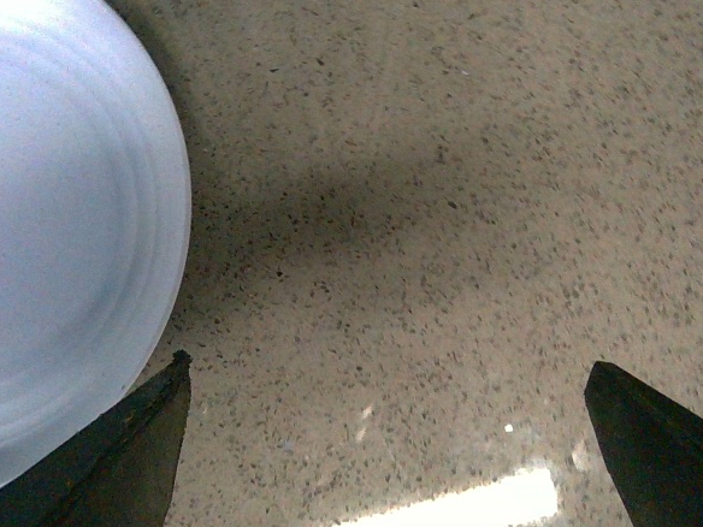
What's the distance from my viewpoint to the light blue plate near (54, 226)? -> ~19.2 centimeters
What's the distance from my viewpoint to the spot at pixel (673, 433)? -> ~7.8 centimeters
What's the distance from my viewpoint to the spot at pixel (373, 155)? -> ~20.6 centimeters
What's the distance from my viewpoint to the spot at pixel (151, 478)? -> ~8.2 centimeters
What's the distance from my viewpoint to the spot at pixel (454, 514)? -> ~19.8 centimeters
